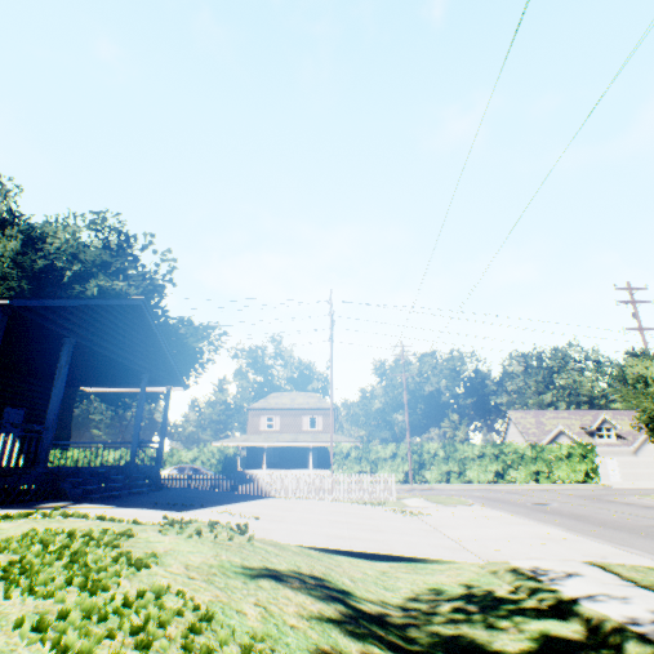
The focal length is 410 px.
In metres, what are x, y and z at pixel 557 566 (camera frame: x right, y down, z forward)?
(3.87, 4.02, 7.11)

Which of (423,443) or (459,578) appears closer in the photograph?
(459,578)

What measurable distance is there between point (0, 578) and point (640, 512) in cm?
1926

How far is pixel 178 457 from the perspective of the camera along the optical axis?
35.7 m

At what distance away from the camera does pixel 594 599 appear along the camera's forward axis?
5423 millimetres

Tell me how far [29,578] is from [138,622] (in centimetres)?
140

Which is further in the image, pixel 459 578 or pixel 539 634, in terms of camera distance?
pixel 459 578

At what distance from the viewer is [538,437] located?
4641cm

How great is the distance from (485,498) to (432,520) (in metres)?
9.90

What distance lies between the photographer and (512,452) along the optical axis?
36.0 metres

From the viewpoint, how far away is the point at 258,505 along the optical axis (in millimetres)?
13609

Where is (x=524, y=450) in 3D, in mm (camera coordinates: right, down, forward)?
(16771, 10510, 35616)

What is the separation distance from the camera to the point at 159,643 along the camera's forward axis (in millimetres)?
2849

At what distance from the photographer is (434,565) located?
7.63 m

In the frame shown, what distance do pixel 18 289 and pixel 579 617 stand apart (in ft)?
207

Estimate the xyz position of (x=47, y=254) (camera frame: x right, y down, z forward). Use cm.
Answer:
(-3911, -1009, 5711)

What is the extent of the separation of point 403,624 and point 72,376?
16.3 meters

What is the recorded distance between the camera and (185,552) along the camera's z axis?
16.3 feet

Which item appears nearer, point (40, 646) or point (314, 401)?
point (40, 646)

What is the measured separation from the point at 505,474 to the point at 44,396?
33.5 metres

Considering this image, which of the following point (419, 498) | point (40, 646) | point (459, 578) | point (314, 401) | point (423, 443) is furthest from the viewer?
point (314, 401)

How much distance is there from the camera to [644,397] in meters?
21.0

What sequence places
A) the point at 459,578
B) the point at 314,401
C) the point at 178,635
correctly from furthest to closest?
the point at 314,401
the point at 459,578
the point at 178,635
